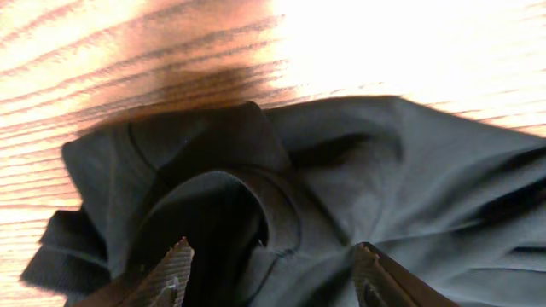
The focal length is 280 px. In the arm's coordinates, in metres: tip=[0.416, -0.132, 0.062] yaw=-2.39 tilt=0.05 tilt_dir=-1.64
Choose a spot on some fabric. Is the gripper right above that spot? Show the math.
Fabric: pixel (285, 183)
Spot straight below the gripper: (269, 210)
Gap right in the picture ≈ 0.007 m
Gap up in the picture ≈ 0.003 m
Picture right, in the arm's axes = (cos(yaw), sin(yaw)) = (cos(-2.39), sin(-2.39)) = (-0.731, -0.683)
Picture up, in the arm's axes = (-sin(yaw), cos(yaw)) = (0.683, -0.731)
Move = gap right × picture right + gap up × picture up = 0.007 × (-0.731, -0.683) + 0.003 × (0.683, -0.731) = (-0.003, -0.007) m
Target = tip + move = (0.416, -0.132) + (-0.003, -0.007) = (0.413, -0.139) m
Length of the move = √((-0.003)² + (-0.007)²) = 0.008 m
Lined up (within 0.02 m)? 0.008 < 0.02, so yes
